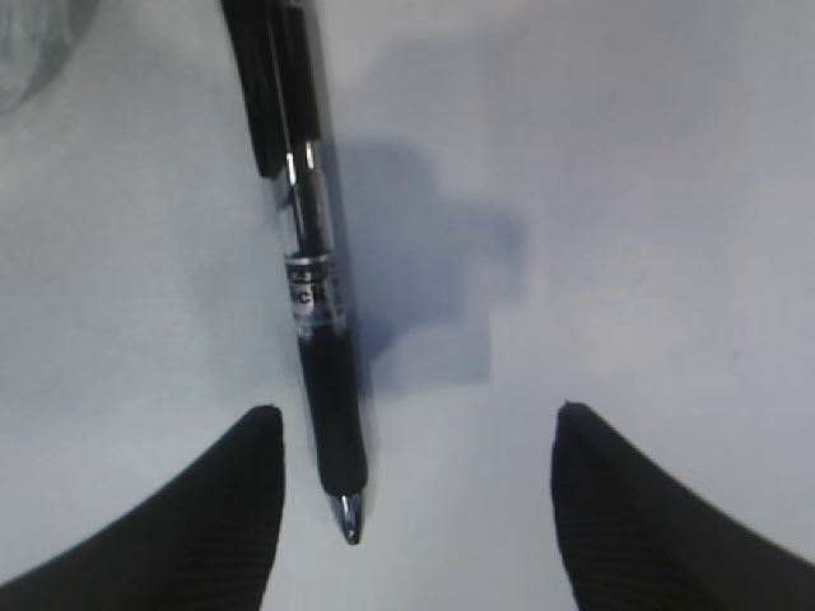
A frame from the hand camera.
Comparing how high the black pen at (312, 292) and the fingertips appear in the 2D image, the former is higher.
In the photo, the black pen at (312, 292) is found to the left of the gripper.
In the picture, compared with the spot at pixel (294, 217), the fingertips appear lower.
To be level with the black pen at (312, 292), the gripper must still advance 2 centimetres.
